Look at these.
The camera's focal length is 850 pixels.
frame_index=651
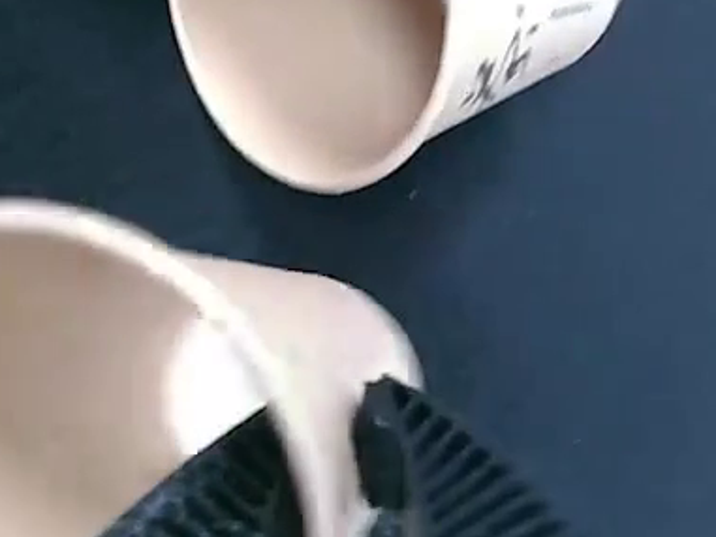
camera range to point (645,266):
28.0 cm
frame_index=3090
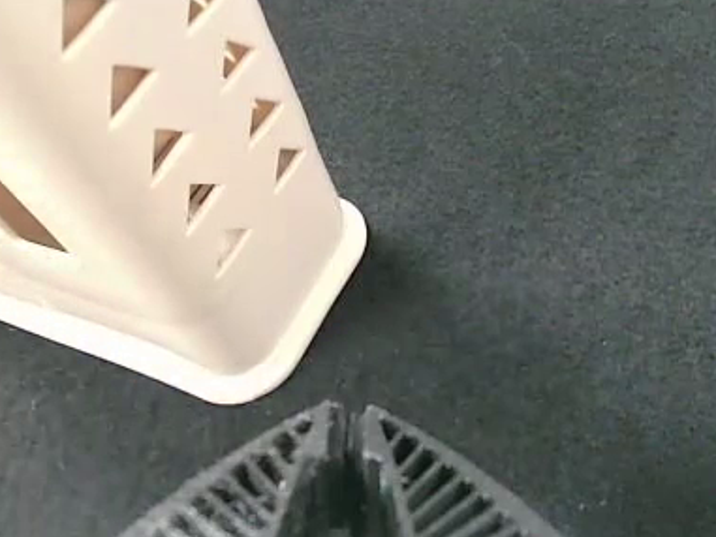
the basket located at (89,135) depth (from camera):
15.9 cm
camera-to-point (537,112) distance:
23.3 cm
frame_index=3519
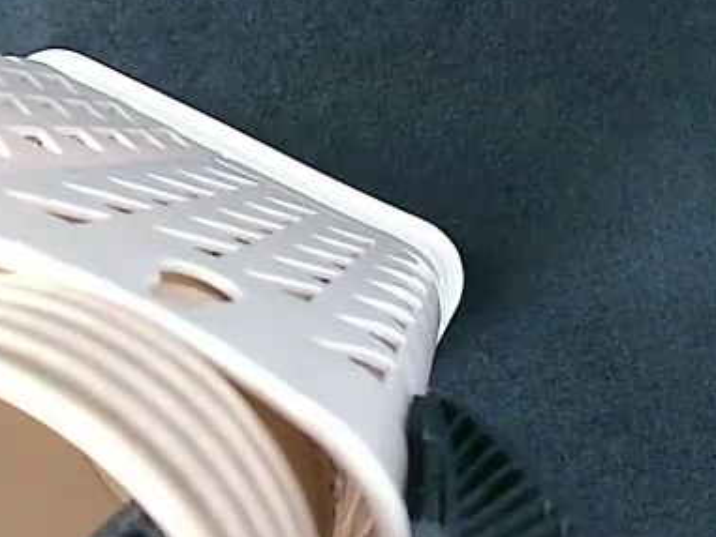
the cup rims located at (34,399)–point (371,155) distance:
15.9 cm
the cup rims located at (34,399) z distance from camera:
8.5 cm
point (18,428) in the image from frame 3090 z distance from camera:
23.1 cm
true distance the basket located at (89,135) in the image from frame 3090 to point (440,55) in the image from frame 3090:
12.9 cm
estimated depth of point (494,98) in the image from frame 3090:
24.1 cm
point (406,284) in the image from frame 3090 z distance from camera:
21.6 cm
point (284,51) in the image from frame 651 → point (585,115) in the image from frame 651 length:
11.7 cm
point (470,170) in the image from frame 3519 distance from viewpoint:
23.0 cm
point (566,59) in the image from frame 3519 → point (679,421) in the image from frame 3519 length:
10.6 cm
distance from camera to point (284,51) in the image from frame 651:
18.9 cm
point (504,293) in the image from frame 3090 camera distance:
20.5 cm
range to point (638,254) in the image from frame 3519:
22.7 cm
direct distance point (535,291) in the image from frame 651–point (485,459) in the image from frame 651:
14.2 cm
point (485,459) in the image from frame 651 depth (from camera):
11.1 cm
